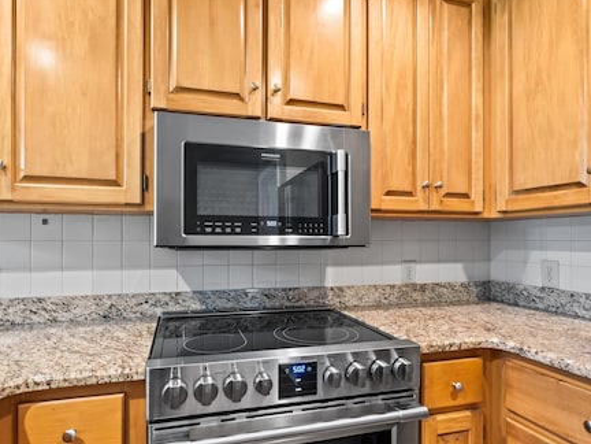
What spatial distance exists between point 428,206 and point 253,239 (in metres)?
0.76

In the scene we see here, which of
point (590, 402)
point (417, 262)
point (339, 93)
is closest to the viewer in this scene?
point (590, 402)

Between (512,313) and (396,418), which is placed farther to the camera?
(512,313)

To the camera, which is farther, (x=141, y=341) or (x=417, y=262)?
(x=417, y=262)

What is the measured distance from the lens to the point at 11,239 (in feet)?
4.87

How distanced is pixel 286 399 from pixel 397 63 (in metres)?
1.31

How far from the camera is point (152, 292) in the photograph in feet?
5.35

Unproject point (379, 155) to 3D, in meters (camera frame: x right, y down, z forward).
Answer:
(0.33, -0.26, 1.61)

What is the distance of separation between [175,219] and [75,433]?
64cm

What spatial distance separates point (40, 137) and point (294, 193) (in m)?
0.83

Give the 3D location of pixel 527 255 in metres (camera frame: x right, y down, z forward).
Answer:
(1.09, 0.16, 1.94)

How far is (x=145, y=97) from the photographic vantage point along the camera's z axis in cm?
136

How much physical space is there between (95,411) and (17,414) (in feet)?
0.57

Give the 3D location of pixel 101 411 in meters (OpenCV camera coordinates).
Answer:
(-0.49, 0.48, 1.00)

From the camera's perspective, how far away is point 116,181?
132cm

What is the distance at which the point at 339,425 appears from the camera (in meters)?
1.12

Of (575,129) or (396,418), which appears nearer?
(396,418)

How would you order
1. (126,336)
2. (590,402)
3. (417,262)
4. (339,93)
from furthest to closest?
(417,262) → (339,93) → (126,336) → (590,402)

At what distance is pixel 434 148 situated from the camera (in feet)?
5.53

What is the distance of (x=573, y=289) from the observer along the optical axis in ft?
5.65

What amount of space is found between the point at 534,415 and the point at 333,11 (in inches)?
60.4

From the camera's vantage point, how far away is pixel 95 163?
1.30 meters

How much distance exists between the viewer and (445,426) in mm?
1310
